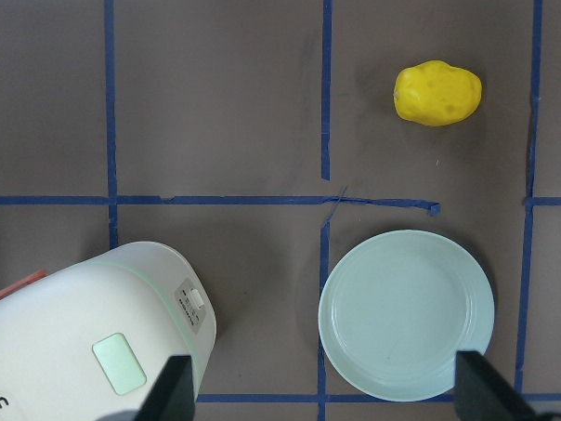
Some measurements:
deeper object, point (190, 162) vs point (480, 378): Point (190, 162)
measured distance point (441, 318) to point (190, 162): 34.4 centimetres
point (548, 23) depth: 46.9 centimetres
depth to point (384, 165): 49.0 centimetres
camera range to point (441, 318): 50.1 centimetres
Distance (point (384, 165), point (326, 264)): 13.2 centimetres
point (218, 276) distance from lens: 50.7 centimetres
